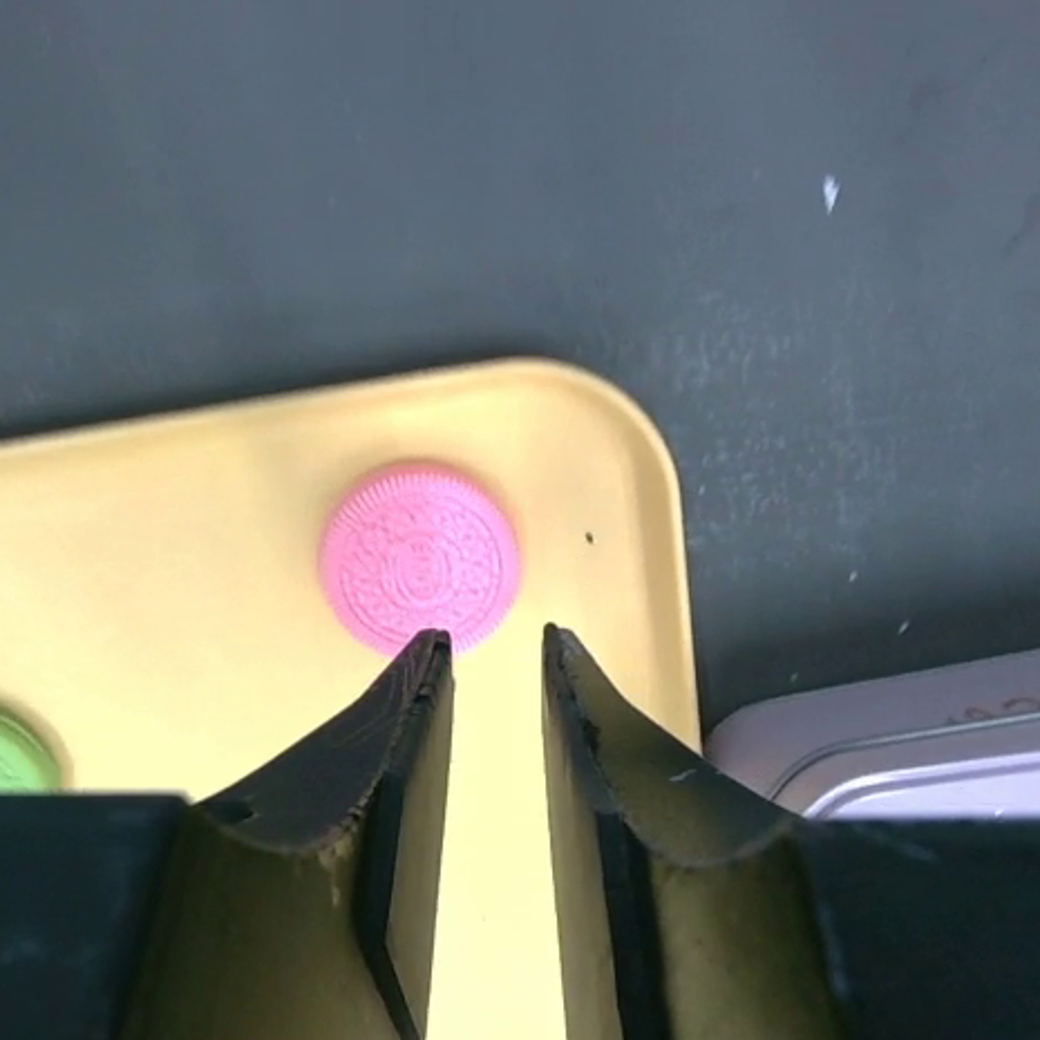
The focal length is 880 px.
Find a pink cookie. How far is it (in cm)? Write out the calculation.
Position in the image: (419, 546)
Opposite edges: (320, 565), (516, 552)
Apparent size = √((516 − 320)² + (565 − 552)²) = 196 px
Actual size ≈ 4.3 cm
Distance = focal length × actual size / apparent size = 880 × 4.3 / 196 = 19.3 cm
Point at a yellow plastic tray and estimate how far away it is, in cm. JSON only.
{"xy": [110, 580], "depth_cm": 19.1}
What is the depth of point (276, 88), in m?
0.170
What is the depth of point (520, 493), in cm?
19.3
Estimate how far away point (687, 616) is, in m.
0.202
